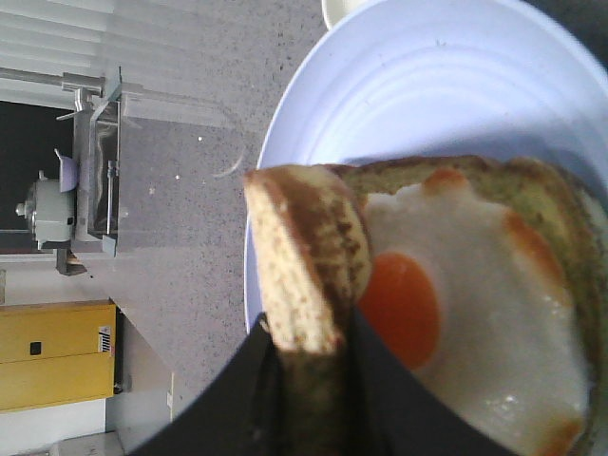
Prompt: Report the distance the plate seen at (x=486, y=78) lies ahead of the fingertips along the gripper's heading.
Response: Approximately 2.6 inches.

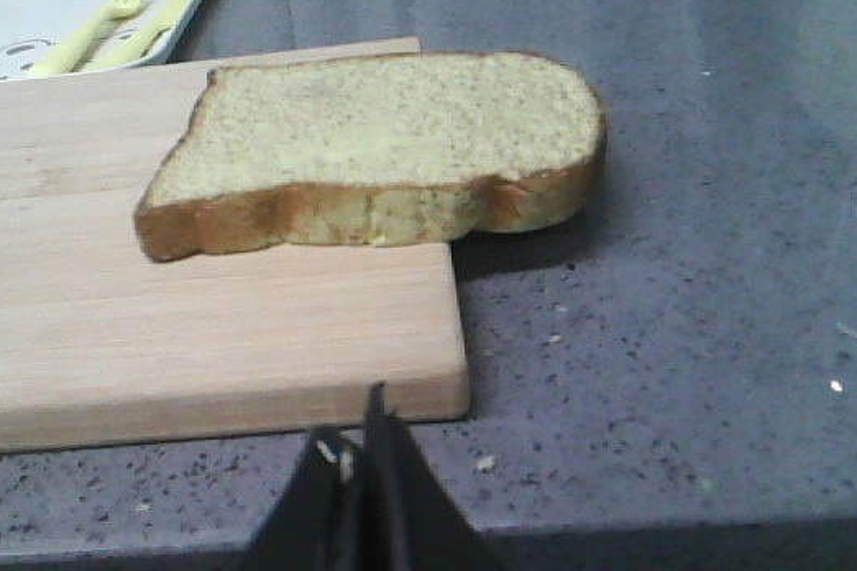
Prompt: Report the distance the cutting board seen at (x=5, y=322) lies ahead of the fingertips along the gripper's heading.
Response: Approximately 4.3 inches.

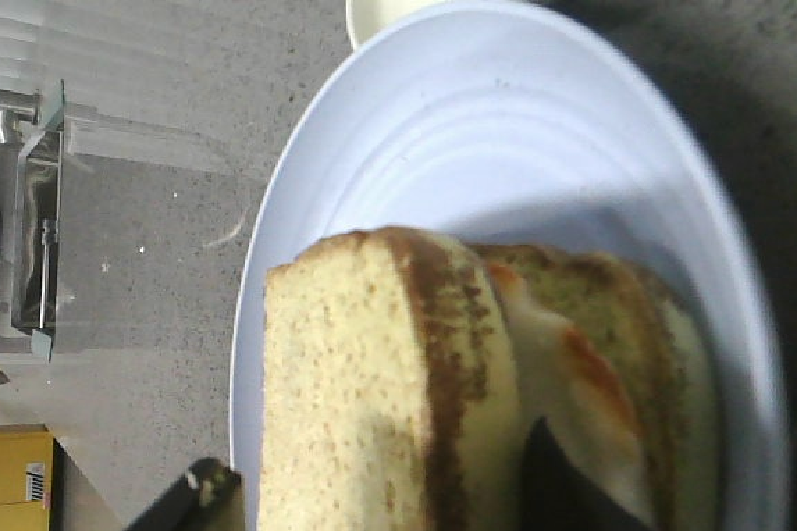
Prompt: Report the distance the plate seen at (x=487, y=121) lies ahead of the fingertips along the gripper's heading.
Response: Approximately 3.7 inches.

